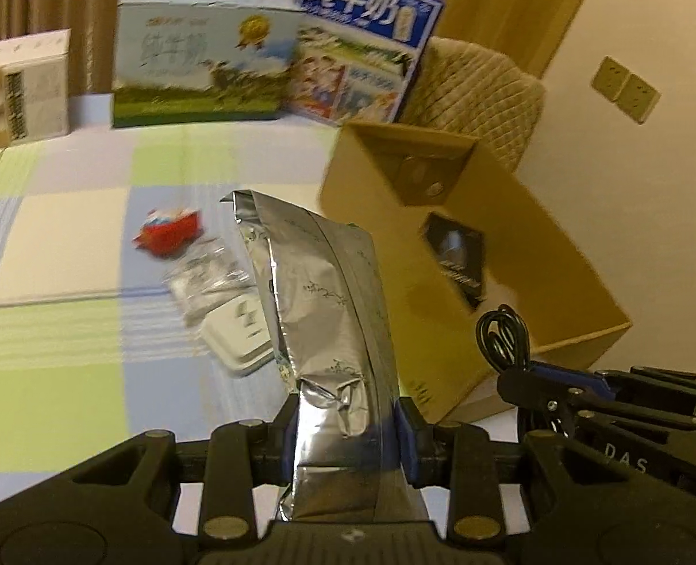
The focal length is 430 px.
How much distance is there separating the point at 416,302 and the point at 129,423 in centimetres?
26.0

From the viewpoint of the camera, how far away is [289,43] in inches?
22.63

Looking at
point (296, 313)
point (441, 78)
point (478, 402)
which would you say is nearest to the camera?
point (296, 313)

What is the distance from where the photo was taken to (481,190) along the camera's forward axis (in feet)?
1.853

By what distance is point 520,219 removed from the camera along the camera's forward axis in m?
0.505

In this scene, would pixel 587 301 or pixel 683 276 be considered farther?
pixel 683 276

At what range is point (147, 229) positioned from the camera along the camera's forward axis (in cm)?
39.7

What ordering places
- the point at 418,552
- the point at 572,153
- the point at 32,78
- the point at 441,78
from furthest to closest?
the point at 572,153 → the point at 441,78 → the point at 32,78 → the point at 418,552

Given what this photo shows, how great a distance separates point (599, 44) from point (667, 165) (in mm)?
326

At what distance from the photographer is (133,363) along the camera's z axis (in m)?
0.336

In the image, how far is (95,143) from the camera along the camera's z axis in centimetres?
51.6

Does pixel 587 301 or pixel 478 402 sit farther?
pixel 587 301

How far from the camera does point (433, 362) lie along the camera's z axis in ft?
1.150

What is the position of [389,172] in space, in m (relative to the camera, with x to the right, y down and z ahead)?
(0.055, -0.145, 0.553)

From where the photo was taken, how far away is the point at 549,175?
95.7 cm

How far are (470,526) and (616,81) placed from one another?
3.330 ft

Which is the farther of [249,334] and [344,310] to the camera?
[249,334]

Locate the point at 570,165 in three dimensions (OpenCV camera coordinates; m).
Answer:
(0.526, -0.284, 0.895)

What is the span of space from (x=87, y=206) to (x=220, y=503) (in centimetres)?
48.5

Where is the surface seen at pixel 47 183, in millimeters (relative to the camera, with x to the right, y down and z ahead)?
(-381, -131, 439)

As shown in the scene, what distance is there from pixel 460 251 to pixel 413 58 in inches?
13.50

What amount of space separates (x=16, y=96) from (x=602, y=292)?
2.529 ft

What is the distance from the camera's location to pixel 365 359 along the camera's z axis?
136 millimetres
